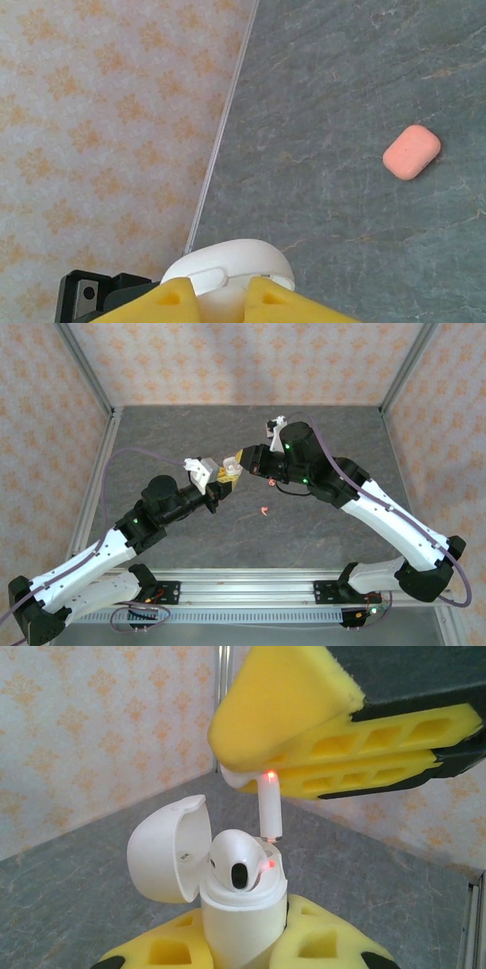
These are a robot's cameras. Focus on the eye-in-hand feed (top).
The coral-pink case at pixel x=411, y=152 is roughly 6.0 cm across.
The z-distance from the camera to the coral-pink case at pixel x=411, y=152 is 42.0 cm.
